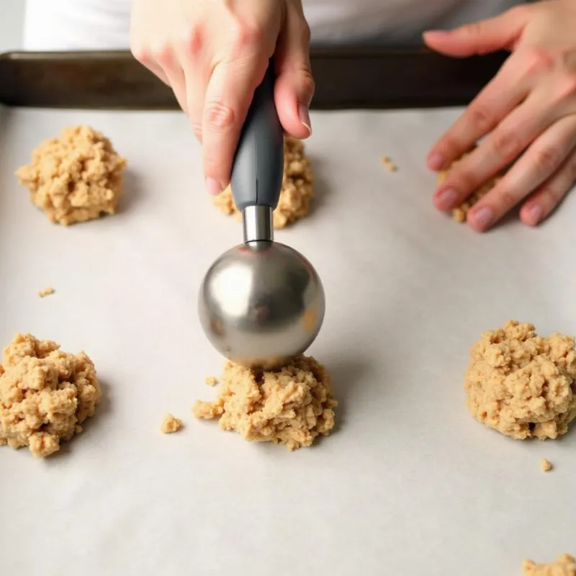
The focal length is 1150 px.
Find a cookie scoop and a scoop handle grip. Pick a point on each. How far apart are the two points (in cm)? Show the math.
Cookie scoop: at (261, 267), depth ≈ 52.6 cm
Scoop handle grip: at (260, 152), depth ≈ 53.5 cm
Offset across the image ≈ 5.4 cm
Depth offset = 53.5 − 52.6 = 0.9 cm
Distance = √(offset across the image² + depth offset²) = √(5.4² + 0.9²) = 5.5 cm
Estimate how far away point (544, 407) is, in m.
0.546
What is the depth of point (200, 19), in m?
0.560
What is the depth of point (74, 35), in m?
0.721
